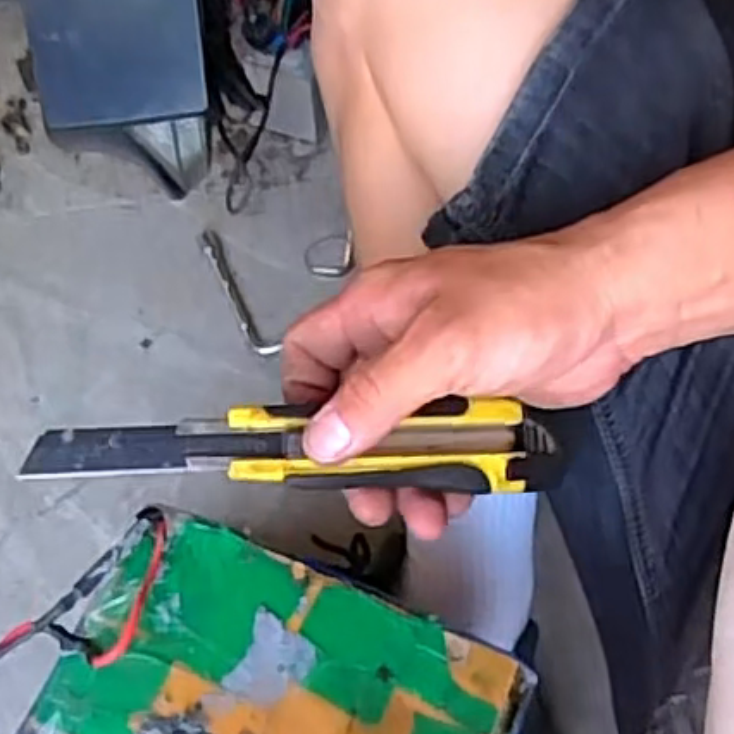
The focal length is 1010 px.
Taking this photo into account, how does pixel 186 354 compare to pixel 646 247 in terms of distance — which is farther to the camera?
pixel 186 354

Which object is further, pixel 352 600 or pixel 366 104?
pixel 366 104

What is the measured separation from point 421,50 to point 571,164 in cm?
8.3

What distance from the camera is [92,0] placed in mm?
506

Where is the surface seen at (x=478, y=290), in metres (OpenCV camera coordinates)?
(0.039, -0.027, 0.356)

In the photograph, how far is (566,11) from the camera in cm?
45.3

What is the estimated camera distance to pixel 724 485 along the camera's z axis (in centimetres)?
43.5

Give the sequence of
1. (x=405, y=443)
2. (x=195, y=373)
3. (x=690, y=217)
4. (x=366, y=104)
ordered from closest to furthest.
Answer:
1. (x=690, y=217)
2. (x=405, y=443)
3. (x=366, y=104)
4. (x=195, y=373)

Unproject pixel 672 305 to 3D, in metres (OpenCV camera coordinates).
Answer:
(0.112, -0.022, 0.372)

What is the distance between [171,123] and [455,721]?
32.2 centimetres

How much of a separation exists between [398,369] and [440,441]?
67 millimetres

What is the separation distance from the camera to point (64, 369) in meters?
0.795

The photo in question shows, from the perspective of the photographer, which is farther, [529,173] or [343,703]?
[529,173]

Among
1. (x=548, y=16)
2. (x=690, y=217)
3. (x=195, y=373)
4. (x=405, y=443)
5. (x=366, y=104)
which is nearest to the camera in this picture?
(x=690, y=217)

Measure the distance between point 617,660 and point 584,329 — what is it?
0.195 m

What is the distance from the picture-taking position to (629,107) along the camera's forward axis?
1.440 feet

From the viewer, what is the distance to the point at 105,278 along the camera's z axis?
0.840 meters

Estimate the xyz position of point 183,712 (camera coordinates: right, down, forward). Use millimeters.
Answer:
(-68, 128, 365)

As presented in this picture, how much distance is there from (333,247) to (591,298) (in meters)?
0.520

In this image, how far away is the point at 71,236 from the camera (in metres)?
0.854

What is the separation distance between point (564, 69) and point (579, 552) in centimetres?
22.4

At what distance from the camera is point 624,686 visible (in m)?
0.468

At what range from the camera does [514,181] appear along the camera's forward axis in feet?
1.487
